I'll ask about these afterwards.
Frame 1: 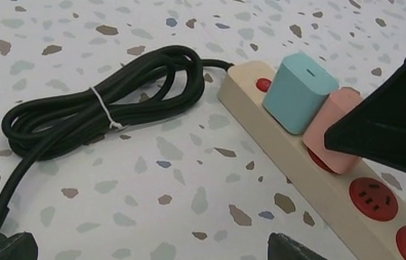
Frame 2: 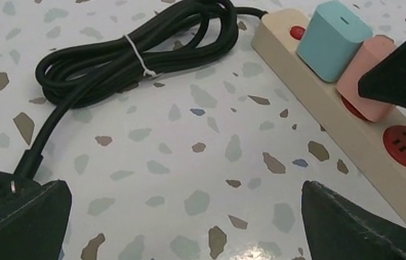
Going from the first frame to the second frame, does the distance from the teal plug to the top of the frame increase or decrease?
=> Decrease.
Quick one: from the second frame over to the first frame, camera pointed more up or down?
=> Up.
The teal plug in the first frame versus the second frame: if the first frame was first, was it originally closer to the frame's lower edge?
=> Yes.
